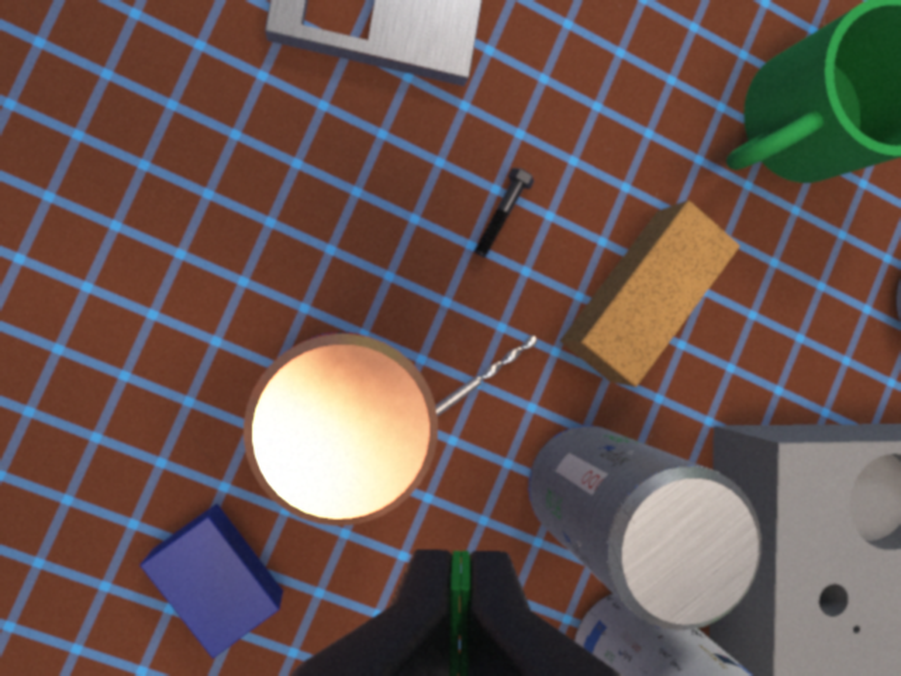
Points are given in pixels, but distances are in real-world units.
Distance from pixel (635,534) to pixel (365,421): 114 millimeters
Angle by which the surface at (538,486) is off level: 90°
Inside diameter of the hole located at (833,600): 17 millimeters
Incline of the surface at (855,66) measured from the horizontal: 90°
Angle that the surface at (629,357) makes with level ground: 0°
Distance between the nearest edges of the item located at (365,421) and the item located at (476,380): 11 millimeters
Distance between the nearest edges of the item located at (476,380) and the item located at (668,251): 13 millimeters
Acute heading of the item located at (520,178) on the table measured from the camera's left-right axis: 61°
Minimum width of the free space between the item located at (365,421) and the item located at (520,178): 71 millimeters
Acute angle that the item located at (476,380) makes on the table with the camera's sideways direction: 35°
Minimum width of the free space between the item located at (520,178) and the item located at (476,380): 50 millimeters
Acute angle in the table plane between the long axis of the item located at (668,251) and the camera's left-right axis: 52°
